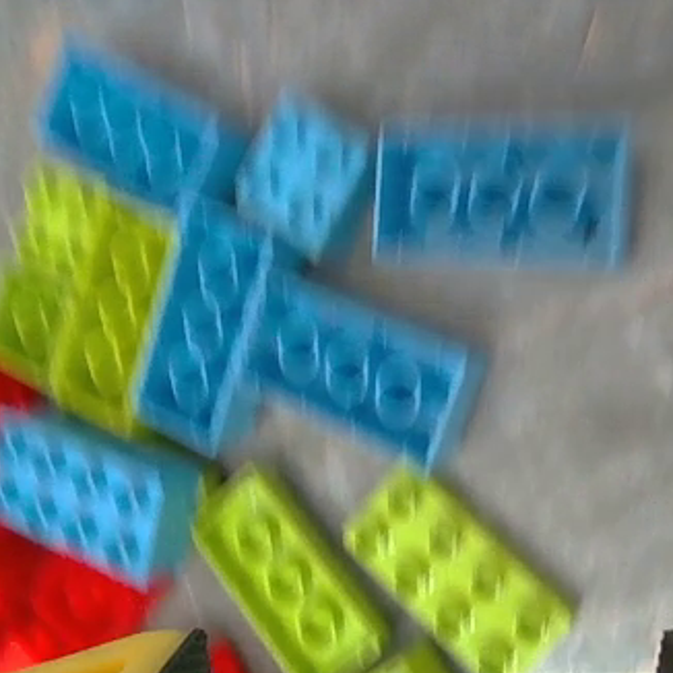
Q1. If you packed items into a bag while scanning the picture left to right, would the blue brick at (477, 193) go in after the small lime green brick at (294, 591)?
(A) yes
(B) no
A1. A

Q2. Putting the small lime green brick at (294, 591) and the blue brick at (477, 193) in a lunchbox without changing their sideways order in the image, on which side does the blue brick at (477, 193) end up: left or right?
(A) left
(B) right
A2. B

